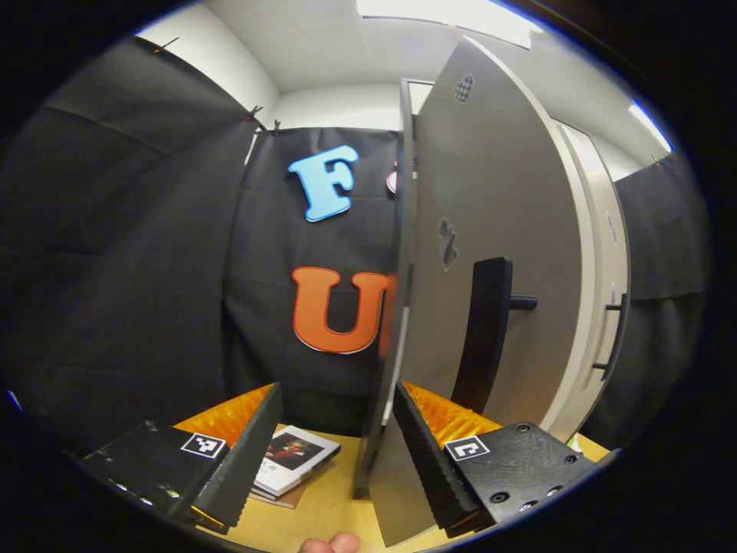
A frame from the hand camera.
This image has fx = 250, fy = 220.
Q: Checking: how far is the spot at pixel column 204, row 325 from the spot at pixel column 176, row 332, in cm?
A: 11.9
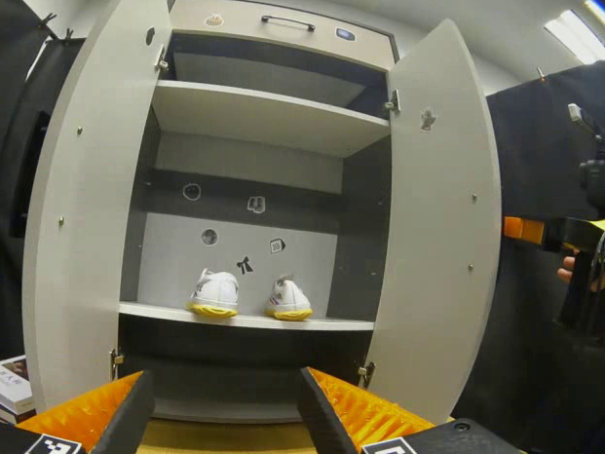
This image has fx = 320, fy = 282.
Q: Checking: how far is the spot at pixel column 117, row 335 from the spot at pixel column 425, row 443, in cm?
A: 52.6
